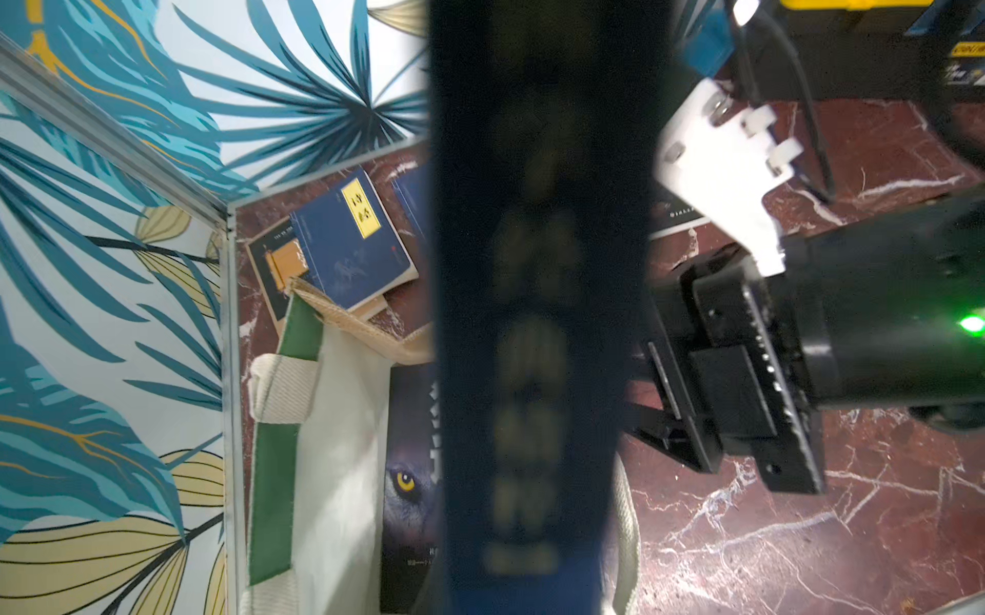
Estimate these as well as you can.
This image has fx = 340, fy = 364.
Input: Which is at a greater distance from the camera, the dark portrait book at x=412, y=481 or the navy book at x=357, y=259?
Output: The farther one is the navy book.
